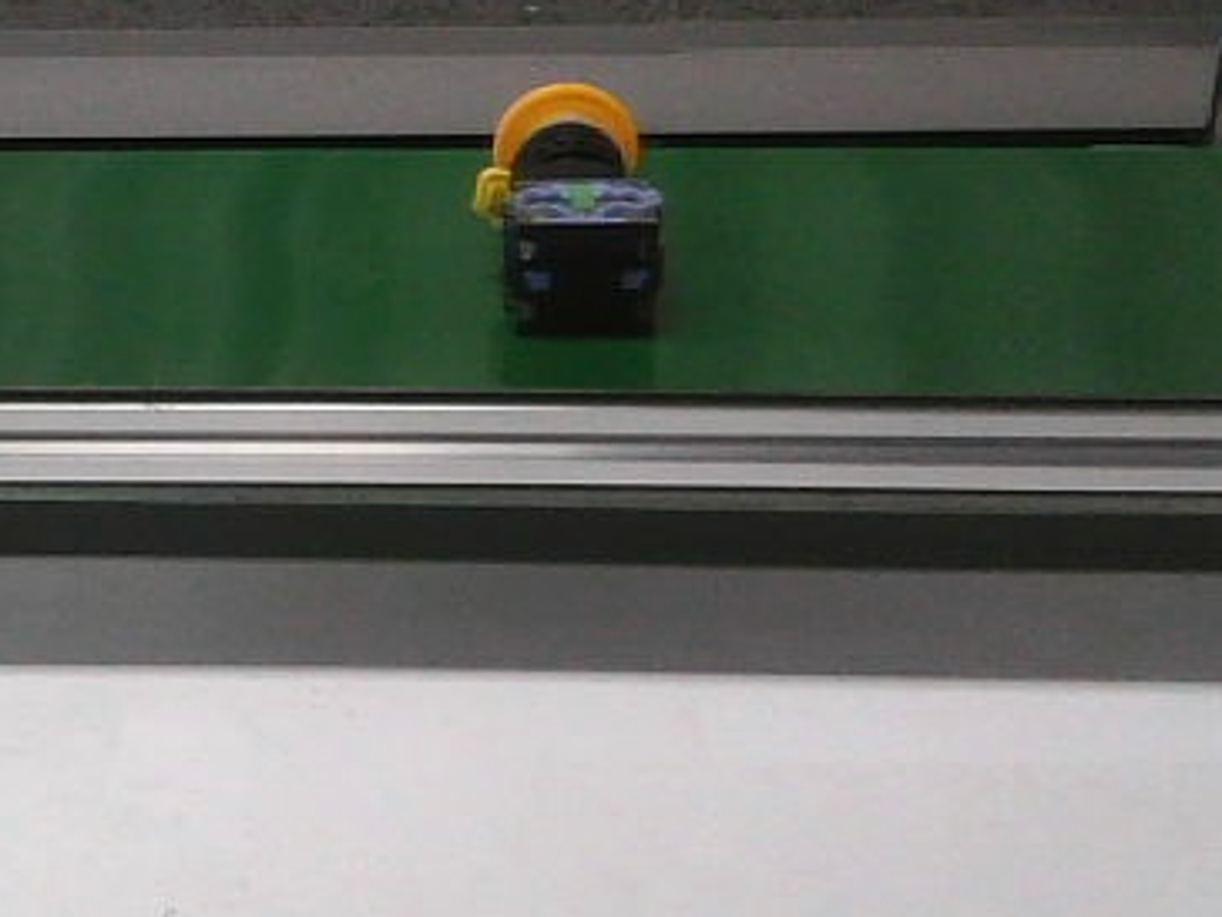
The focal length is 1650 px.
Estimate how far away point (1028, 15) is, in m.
0.661
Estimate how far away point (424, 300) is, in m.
0.399
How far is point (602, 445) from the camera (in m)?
0.362
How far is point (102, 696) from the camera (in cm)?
37.1
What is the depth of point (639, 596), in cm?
40.1
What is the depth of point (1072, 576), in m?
0.406
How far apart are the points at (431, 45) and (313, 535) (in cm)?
30.5
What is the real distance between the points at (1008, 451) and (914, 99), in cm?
35.1
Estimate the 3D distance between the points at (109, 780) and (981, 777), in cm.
18.2
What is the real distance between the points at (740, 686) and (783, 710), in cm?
1.2
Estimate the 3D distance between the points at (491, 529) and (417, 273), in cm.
7.1
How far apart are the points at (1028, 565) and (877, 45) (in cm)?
31.3
